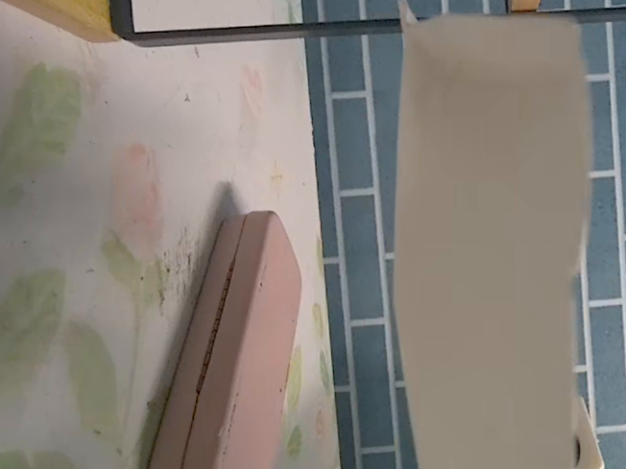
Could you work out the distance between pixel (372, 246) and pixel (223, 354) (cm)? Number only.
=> 33.1
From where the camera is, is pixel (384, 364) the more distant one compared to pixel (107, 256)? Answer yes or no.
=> Yes.
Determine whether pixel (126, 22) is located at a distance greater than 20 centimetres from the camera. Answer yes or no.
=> Yes.
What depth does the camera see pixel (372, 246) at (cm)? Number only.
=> 64.5
